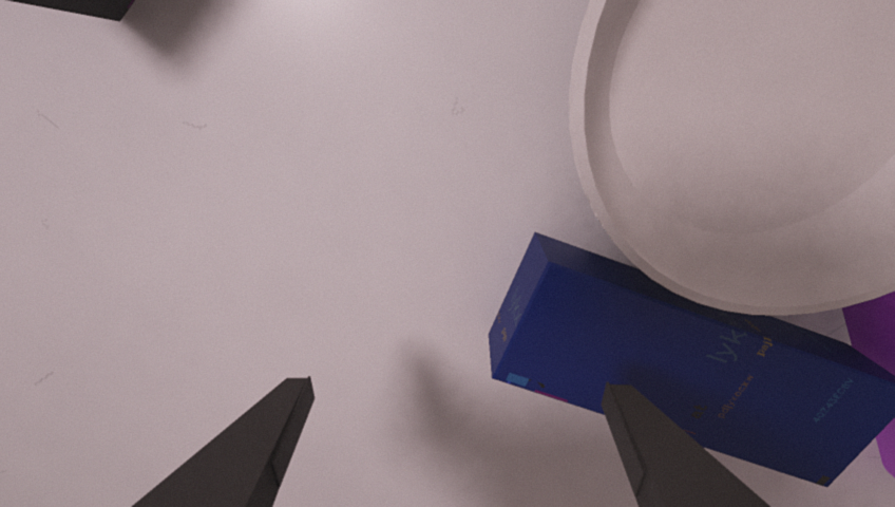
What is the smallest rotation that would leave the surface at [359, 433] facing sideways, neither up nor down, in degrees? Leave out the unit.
90
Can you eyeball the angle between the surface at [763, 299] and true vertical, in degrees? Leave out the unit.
5
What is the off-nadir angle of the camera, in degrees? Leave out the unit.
21
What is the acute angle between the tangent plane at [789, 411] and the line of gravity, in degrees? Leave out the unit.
90
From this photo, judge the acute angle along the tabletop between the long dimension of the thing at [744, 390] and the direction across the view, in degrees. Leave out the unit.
19
